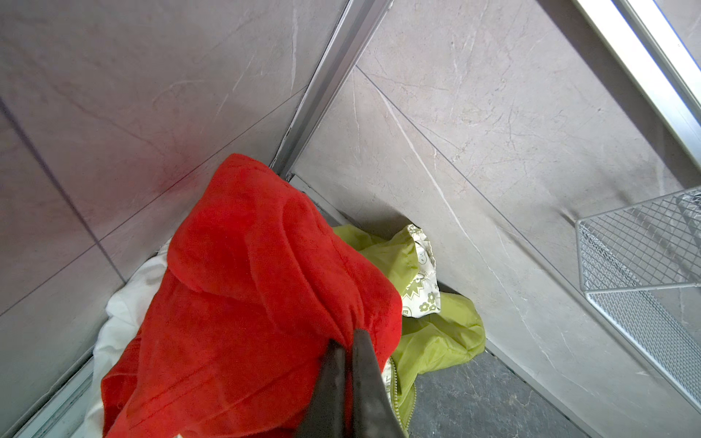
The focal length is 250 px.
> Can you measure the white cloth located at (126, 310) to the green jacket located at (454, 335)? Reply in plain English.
The distance of the white cloth located at (126, 310) from the green jacket located at (454, 335) is about 45.9cm.
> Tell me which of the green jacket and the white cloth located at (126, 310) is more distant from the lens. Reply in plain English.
Between the green jacket and the white cloth located at (126, 310), the more distant from the lens is the green jacket.
